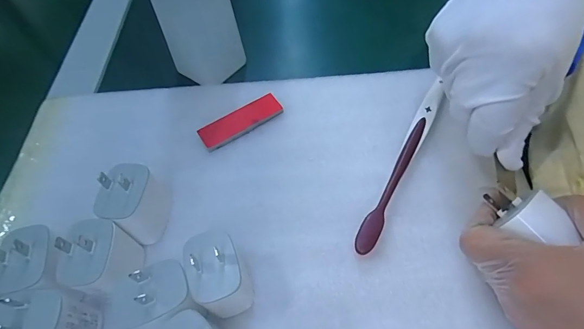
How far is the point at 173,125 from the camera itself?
322 mm

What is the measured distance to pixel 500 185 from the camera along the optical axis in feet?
0.730

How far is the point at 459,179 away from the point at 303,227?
12.5cm

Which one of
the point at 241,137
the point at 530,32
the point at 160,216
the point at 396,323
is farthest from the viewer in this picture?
the point at 241,137

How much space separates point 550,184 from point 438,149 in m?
0.076

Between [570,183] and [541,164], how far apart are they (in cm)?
2.9

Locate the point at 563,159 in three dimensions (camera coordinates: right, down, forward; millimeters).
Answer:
(181, -3, 242)

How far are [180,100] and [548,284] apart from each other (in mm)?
302

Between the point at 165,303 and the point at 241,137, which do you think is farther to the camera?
the point at 241,137

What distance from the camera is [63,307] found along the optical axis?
0.204 m

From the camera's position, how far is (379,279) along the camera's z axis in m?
0.239

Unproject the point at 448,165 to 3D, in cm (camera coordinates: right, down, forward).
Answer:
(12.2, 0.1, 28.1)

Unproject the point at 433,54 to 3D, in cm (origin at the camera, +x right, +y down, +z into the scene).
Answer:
(9.5, -7.4, 24.3)

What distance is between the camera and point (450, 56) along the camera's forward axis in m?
0.221

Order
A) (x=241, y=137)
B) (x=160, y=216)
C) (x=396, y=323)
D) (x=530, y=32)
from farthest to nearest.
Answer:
(x=241, y=137)
(x=160, y=216)
(x=396, y=323)
(x=530, y=32)

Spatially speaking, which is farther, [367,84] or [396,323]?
[367,84]

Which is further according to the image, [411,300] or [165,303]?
[411,300]

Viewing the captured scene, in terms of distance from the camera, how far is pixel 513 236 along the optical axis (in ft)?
0.654

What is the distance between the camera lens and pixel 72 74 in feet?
1.336

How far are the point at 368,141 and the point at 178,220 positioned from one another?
0.163 metres

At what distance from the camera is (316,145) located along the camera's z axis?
303 millimetres

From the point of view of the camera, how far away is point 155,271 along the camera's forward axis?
0.204 metres

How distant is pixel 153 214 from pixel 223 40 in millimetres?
173
